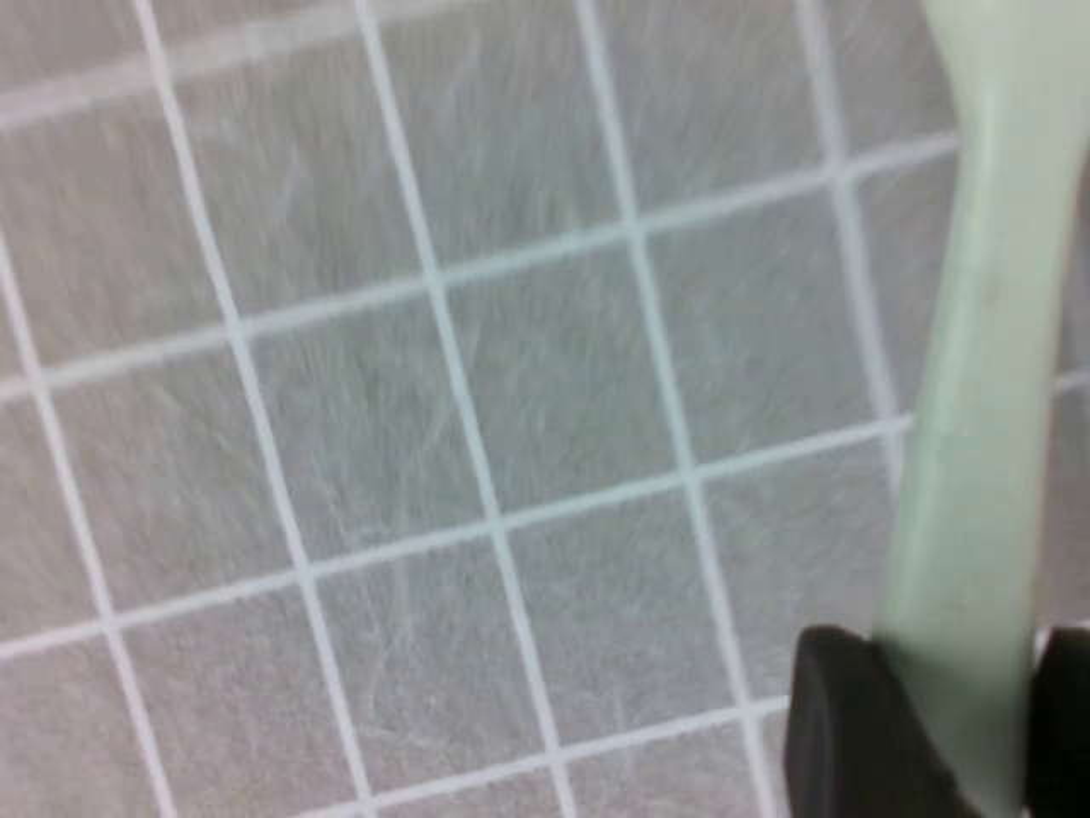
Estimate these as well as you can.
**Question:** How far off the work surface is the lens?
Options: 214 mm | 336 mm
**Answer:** 214 mm

